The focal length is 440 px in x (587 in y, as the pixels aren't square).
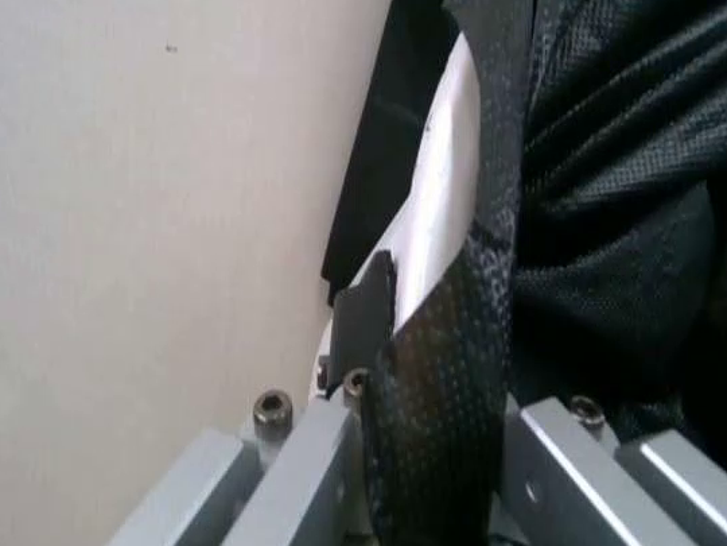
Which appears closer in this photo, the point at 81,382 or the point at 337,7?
the point at 337,7

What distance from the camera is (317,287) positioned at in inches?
15.76

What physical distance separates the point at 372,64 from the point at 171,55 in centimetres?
14.8

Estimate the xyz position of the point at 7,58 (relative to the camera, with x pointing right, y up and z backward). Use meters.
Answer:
(-0.246, 0.111, -0.296)

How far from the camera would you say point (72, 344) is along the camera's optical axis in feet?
1.244

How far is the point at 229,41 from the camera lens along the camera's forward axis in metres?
0.315

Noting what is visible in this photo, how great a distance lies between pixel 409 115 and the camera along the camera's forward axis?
1.026 feet

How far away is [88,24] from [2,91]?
0.073 meters

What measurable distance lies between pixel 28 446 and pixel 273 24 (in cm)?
37.6

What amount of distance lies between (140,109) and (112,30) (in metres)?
0.043

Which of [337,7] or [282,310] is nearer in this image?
[337,7]

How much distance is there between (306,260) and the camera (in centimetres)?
38.9

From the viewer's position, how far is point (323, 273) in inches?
15.30

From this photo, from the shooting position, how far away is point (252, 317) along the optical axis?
0.400 metres

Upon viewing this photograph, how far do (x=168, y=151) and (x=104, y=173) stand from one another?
0.051 m

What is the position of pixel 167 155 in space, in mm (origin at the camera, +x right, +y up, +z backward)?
(-153, 68, -337)

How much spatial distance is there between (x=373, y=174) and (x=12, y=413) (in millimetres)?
370

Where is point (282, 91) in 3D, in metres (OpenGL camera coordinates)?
(-0.062, 0.104, -0.334)

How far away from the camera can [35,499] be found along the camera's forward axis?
16.88 inches

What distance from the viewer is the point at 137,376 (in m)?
0.402

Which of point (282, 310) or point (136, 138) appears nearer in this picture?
point (136, 138)
